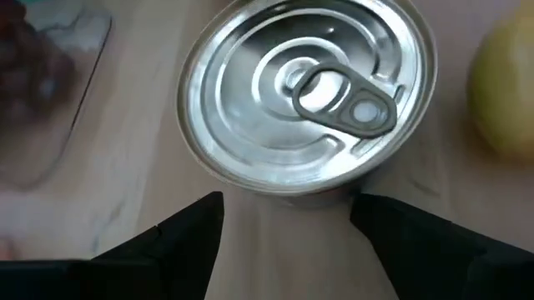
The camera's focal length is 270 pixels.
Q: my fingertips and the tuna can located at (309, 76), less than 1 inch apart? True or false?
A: False
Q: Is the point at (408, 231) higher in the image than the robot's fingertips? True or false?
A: False
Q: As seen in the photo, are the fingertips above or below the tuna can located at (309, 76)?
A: Below
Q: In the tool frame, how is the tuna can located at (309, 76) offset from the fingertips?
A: Right 0.005 m, then up 0.048 m, then forward 0.007 m
